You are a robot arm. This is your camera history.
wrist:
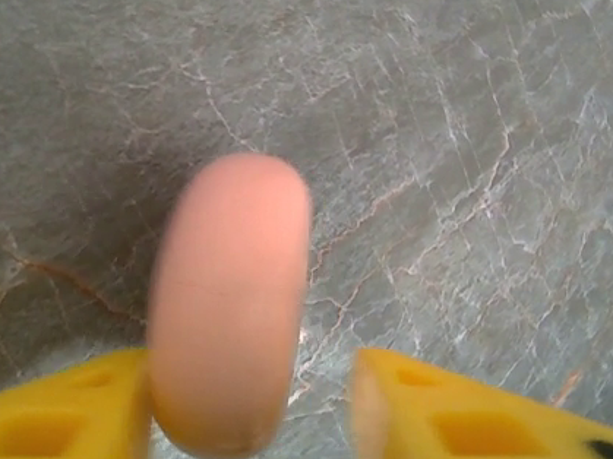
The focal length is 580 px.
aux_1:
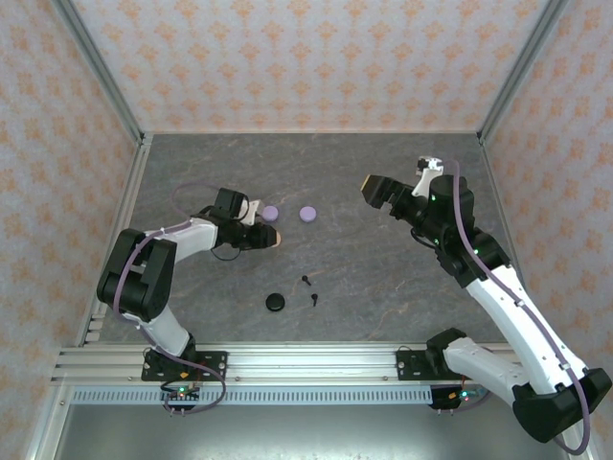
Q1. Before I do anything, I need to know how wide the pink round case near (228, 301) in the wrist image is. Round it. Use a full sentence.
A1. To fit around the pink round case near (228, 301) in the wrist image, the fingers should spread 2 cm.

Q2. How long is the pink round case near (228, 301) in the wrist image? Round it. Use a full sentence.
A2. At full length, the pink round case near (228, 301) in the wrist image measures close to 4 cm.

